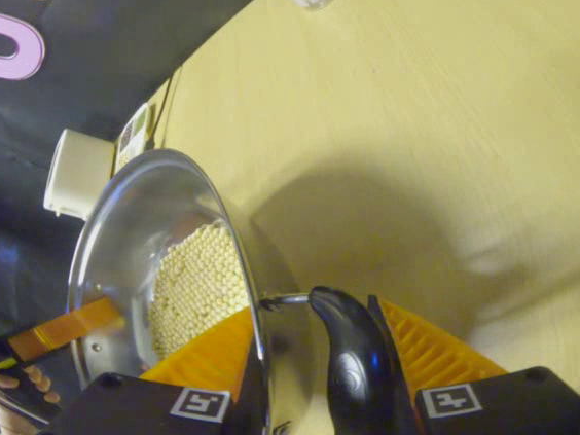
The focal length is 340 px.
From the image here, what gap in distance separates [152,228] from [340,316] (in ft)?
0.693

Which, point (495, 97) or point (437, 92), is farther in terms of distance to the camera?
point (437, 92)

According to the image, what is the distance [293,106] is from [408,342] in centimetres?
31.6

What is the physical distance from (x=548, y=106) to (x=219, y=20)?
23.34 inches

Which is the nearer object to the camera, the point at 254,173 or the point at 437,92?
the point at 437,92

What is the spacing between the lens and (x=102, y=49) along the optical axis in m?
0.526

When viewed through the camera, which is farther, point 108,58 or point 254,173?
point 108,58

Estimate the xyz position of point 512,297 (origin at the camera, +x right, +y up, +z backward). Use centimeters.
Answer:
(14.5, -6.7, -17.9)

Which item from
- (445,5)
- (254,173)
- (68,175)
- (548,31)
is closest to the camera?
(548,31)

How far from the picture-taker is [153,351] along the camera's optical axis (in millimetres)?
269

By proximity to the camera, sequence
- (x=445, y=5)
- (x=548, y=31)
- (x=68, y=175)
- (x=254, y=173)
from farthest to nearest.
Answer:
(x=68, y=175), (x=254, y=173), (x=445, y=5), (x=548, y=31)

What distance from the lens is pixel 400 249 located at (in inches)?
9.56

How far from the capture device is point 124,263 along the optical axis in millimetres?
283

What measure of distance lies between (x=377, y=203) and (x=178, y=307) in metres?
0.192

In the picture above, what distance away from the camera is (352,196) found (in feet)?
0.921

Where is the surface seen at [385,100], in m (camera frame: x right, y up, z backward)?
(0.085, 0.118, -0.269)

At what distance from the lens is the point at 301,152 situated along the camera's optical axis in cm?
33.1

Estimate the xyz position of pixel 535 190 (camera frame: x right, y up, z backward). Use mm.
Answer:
(162, 14, -176)

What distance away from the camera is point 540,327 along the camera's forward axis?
0.530ft

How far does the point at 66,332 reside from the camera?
0.227 m

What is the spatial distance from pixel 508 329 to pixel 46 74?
911 mm

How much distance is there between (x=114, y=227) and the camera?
0.270 metres

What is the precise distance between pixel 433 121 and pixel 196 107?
1.378 ft
